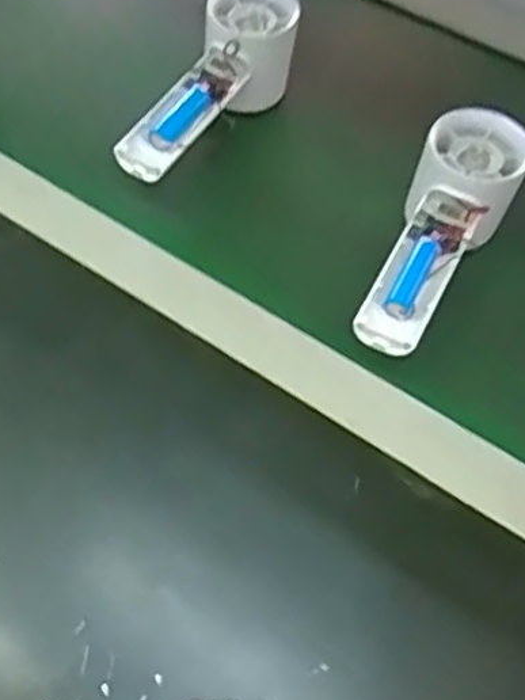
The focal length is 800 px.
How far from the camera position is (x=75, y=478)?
1.294 feet

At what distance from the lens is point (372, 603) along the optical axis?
367 mm

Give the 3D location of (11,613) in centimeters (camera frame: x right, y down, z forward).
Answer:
(-11.6, 12.2, 34.7)

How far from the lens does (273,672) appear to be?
0.344 m

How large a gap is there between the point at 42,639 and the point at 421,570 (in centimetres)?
18.1

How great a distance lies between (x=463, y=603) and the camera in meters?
0.373

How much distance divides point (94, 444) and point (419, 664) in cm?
19.1

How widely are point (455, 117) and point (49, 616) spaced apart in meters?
0.358

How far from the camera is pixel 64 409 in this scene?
41.8cm

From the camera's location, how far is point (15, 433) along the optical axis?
1.341 ft

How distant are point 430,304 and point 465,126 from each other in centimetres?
11.6

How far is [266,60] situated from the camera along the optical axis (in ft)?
1.812

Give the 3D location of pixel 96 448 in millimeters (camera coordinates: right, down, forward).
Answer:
(-86, 52, 406)

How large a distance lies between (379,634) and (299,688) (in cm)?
4.5

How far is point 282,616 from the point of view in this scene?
36.0cm

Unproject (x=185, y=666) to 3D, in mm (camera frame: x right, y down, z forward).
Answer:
(-34, 142, 341)

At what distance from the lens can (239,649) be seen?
1.145ft
